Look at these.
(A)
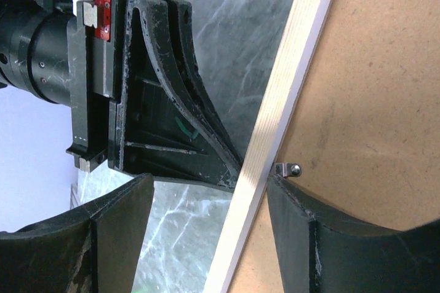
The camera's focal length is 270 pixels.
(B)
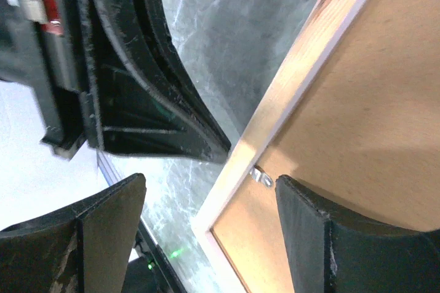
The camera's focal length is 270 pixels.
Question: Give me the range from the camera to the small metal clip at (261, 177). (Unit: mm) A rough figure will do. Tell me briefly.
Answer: Close to 173 millimeters.

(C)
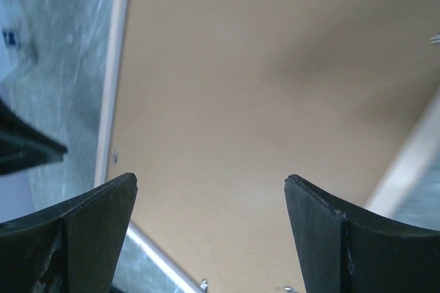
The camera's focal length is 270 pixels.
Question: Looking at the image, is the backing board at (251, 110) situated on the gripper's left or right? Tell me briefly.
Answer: Right, as far as I can tell.

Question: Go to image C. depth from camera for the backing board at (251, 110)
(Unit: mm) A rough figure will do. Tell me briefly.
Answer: 248 millimeters from the camera.

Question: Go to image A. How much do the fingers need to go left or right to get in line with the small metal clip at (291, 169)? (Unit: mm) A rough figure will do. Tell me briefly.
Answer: Best guess: 44 millimeters right.

